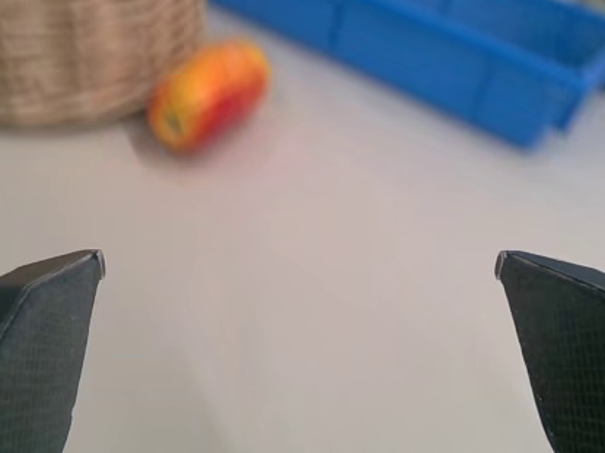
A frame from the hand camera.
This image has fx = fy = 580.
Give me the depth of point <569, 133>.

The z-distance from the camera to point <569, 133> is 477 millimeters.

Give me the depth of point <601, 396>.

The z-distance from the camera to point <601, 396> is 73 millimeters.

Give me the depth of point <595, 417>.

The z-distance from the camera to point <595, 417> is 74 millimeters.

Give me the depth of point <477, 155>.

The z-distance from the camera to point <477, 155> is 404 millimeters.

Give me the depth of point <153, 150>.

The z-distance from the camera to point <153, 150> is 317 millimeters.

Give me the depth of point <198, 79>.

The z-distance from the camera to point <198, 79> is 281 millimeters.

